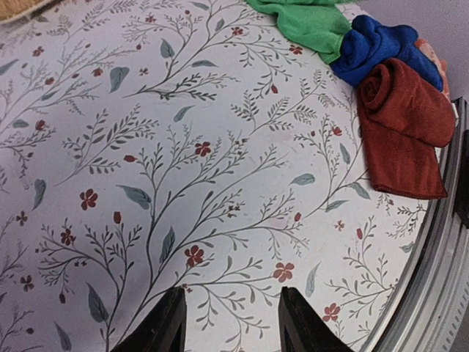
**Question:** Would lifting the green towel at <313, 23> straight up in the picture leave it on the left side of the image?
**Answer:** no

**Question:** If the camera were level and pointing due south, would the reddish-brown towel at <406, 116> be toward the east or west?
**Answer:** west

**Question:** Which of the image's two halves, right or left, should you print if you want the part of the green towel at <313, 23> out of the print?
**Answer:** left

